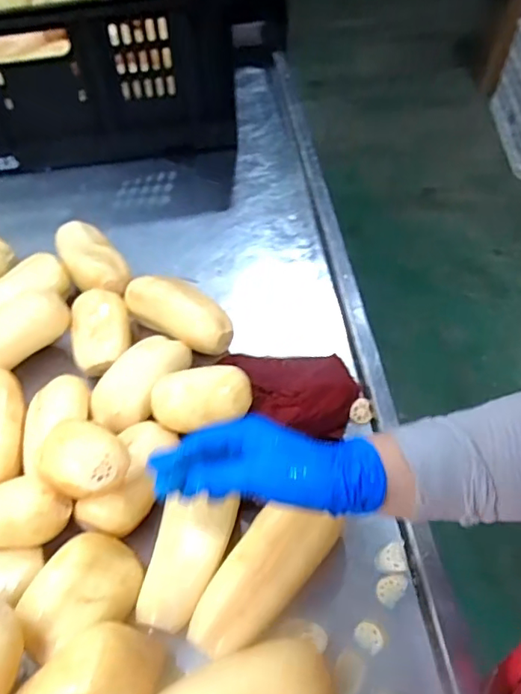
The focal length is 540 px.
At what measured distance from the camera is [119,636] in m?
0.400

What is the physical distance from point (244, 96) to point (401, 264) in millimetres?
1043

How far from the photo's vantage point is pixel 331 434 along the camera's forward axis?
600 mm

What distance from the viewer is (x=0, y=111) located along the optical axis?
94.2cm

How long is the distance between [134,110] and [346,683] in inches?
36.06

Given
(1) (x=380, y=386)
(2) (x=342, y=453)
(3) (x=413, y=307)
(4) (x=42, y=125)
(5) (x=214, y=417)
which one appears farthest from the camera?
(3) (x=413, y=307)

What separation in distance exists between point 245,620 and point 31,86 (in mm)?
885

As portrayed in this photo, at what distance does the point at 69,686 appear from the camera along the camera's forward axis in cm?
37.3

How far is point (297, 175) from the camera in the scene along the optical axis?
3.114 ft

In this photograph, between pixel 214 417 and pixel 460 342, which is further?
pixel 460 342

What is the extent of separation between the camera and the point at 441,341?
183.3 centimetres

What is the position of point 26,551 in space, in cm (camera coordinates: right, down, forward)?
(-22.6, 19.8, 47.8)

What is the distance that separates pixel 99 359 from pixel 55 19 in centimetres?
54.2

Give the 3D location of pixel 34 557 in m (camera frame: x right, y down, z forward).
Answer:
(-0.216, 0.202, 0.474)

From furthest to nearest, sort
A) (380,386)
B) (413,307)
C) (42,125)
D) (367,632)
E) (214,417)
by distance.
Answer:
(413,307), (42,125), (380,386), (214,417), (367,632)

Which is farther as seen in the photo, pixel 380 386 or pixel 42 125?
pixel 42 125

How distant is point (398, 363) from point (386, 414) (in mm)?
1198

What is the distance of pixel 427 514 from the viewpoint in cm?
39.8

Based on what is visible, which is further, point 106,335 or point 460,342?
point 460,342

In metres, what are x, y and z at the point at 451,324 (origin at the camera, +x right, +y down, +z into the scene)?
(0.625, -0.050, 1.877)

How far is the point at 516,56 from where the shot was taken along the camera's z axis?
8.308ft

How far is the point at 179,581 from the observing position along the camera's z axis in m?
0.455

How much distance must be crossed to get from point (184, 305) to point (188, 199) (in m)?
0.328
